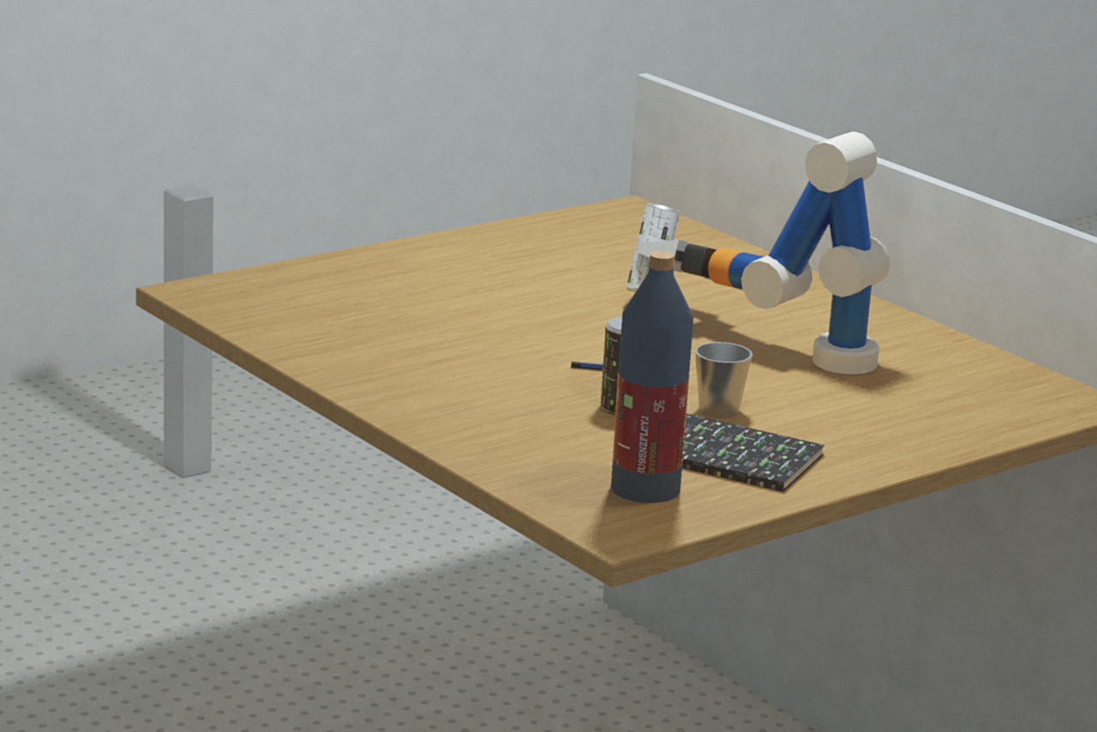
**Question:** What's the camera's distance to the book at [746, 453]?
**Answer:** 3.44 m or so.

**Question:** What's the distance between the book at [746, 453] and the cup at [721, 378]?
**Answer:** About 0.15 m, straight-line.

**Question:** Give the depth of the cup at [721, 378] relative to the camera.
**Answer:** 3.55 m from the camera.

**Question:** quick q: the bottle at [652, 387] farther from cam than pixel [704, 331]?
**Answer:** No.

